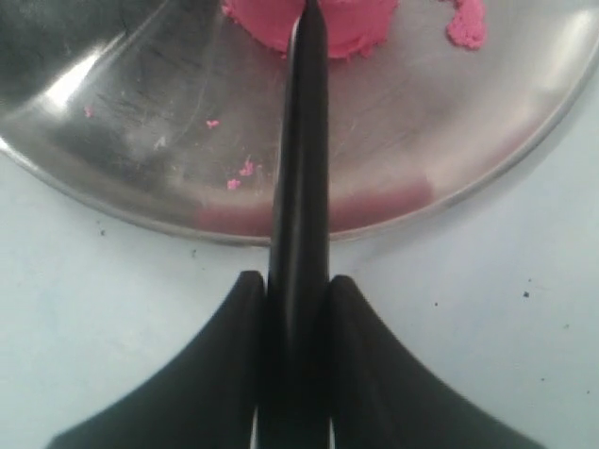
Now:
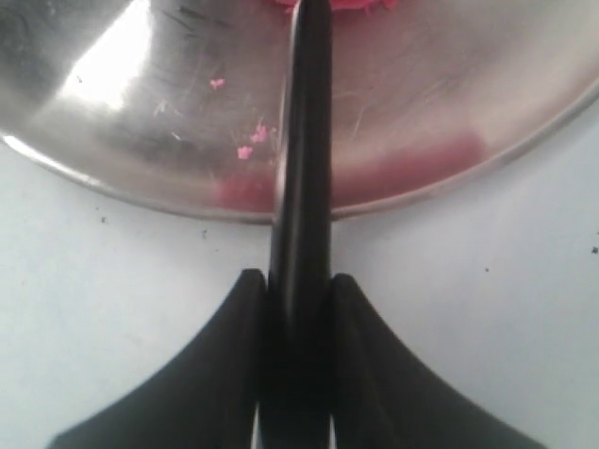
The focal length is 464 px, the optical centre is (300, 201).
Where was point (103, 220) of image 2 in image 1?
[102, 233]
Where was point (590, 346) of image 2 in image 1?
[522, 382]
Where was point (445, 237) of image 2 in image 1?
[406, 276]
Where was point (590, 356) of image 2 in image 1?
[521, 390]
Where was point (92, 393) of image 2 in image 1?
[76, 393]
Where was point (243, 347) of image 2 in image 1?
on the gripper
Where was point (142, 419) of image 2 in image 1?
on the gripper
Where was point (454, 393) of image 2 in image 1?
on the gripper
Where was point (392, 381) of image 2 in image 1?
on the gripper
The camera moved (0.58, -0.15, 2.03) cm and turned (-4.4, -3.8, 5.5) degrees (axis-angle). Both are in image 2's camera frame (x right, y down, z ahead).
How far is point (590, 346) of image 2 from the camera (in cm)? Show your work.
In image 1: (522, 382)
Lens distortion: small
With the camera's turn undone = (522, 382) rotated by (4.4, 3.8, -5.5) degrees = (570, 324)
Disparity in y = 324 - 346 = -22 px
Pixels from centre = 324 - 201 = 123 px
Depth = (focal length × move down - pixels from centre × move ahead) / disparity = (464 × (-0.15) - 123 × 2.03) / (-22) = (-69.6 - 249.69) / (-22) = -319.29 / (-22) = 14.5 cm
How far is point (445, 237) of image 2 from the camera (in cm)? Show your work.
In image 1: (406, 276)
Lens distortion: small
With the camera's turn undone = (406, 276) rotated by (4.4, 3.8, -5.5) degrees = (443, 229)
Disparity in y = 229 - 237 = -8 px, too small to triangulate
Depth ≈ 14.2 cm
